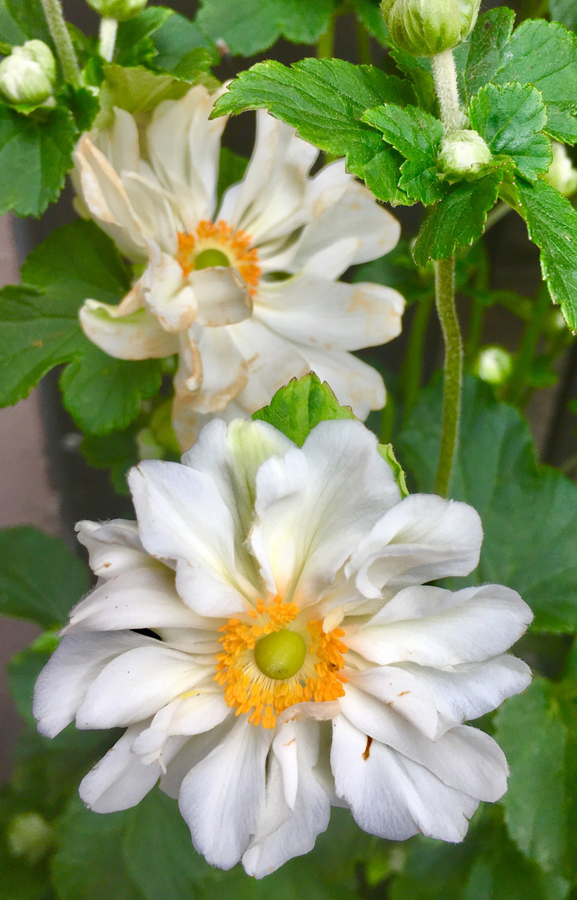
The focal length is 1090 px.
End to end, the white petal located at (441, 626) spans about 30 millimetres.
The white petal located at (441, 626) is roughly 12 millimetres across.
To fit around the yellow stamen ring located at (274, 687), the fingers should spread 21 millimetres.
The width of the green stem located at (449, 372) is 3 millimetres.
